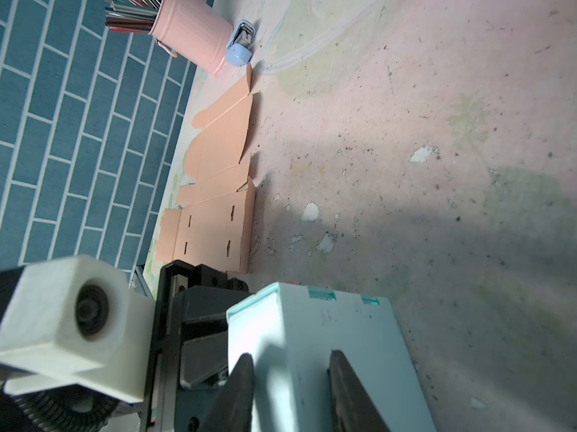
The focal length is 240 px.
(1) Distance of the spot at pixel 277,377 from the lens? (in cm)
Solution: ~8 centimetres
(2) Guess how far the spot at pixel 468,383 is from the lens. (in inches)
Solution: ~5 inches
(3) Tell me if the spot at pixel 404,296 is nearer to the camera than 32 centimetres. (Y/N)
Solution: Y
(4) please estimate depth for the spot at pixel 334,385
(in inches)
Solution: ~3 inches
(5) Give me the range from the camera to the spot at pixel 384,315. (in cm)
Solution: ~15 centimetres
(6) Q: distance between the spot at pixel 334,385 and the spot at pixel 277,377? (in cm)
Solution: ~2 centimetres
